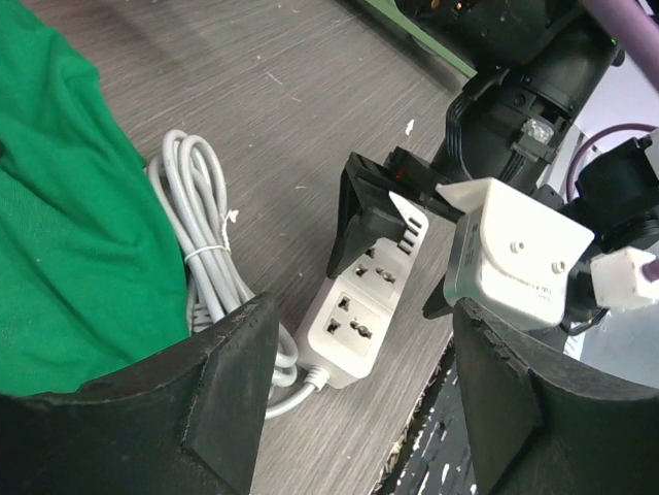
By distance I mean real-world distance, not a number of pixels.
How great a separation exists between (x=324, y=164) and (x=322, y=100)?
0.249 ft

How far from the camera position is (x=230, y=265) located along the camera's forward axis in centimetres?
27.8

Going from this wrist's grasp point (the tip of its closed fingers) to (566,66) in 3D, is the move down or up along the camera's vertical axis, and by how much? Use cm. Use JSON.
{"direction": "up", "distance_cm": 10.4}

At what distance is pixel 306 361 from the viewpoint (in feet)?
0.940

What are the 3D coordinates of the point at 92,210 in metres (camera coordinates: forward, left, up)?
(0.245, 0.124, 0.019)

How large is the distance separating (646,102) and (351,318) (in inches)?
23.59

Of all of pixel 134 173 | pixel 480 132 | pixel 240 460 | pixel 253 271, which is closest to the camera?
pixel 240 460

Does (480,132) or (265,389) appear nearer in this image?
(265,389)

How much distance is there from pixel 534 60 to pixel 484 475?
182 mm

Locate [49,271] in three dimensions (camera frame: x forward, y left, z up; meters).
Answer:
(0.223, 0.132, -0.012)

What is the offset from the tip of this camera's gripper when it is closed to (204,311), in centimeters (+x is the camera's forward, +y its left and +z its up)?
(11.6, 8.4, -1.8)

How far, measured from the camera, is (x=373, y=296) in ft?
1.015

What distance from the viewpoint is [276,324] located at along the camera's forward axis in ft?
0.476

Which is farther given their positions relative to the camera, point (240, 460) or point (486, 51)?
point (486, 51)

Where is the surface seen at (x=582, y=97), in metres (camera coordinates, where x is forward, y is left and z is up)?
(0.206, -0.124, 0.074)

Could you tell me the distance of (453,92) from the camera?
54.0 cm

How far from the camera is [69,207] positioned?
0.244m

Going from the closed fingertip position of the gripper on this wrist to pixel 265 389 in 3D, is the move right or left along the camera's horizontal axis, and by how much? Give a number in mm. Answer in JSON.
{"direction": "left", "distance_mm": 30}

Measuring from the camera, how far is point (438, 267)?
1.290 ft

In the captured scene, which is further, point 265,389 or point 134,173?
point 134,173

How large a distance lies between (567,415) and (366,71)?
46.5cm

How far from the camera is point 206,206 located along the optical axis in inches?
11.60

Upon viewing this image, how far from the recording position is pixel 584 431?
0.053 m

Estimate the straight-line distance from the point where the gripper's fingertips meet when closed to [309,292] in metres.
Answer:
0.177

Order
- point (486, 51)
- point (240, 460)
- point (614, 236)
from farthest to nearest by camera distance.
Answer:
point (614, 236) → point (486, 51) → point (240, 460)

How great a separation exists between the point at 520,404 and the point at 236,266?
0.823 feet

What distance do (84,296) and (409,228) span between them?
228 mm
